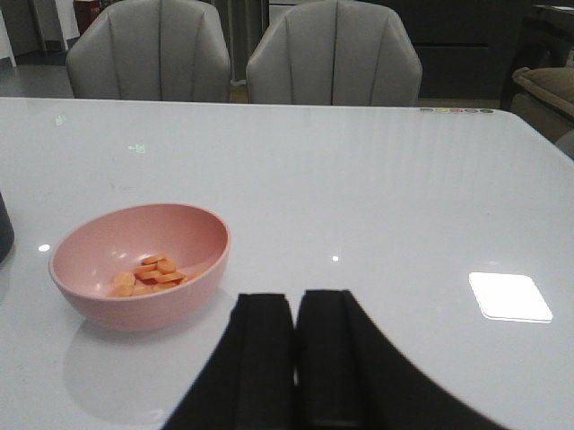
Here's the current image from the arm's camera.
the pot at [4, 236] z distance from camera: 0.427m
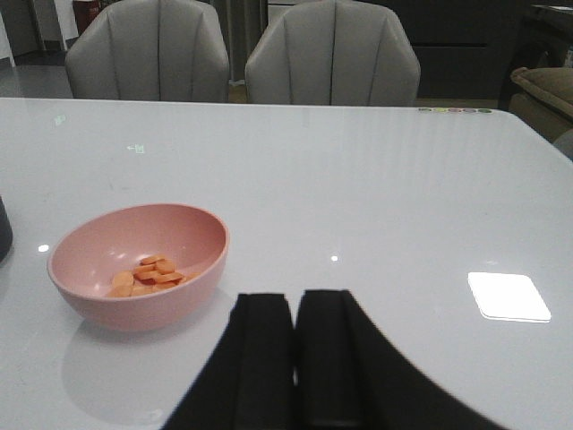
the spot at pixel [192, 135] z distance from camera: 0.756m
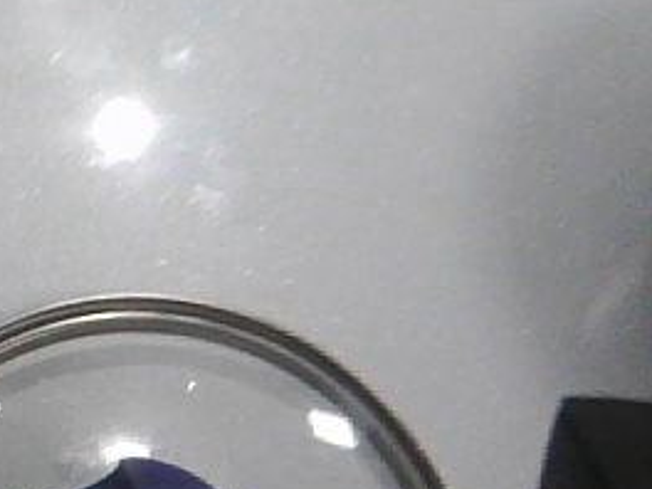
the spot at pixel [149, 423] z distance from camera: 0.318m
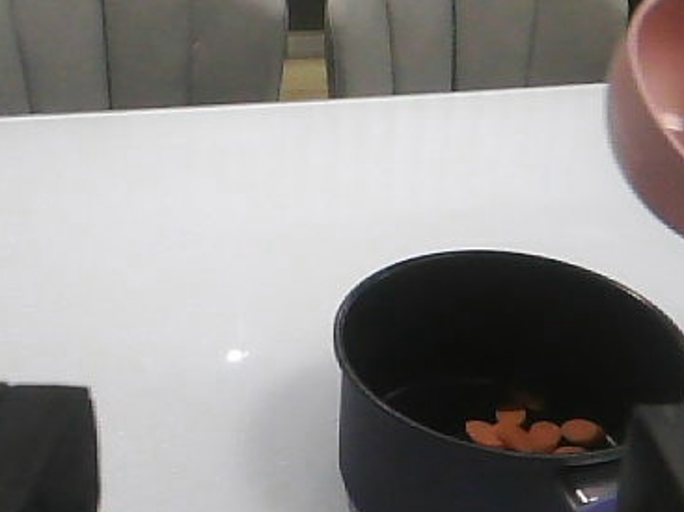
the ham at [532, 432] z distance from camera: 0.500m
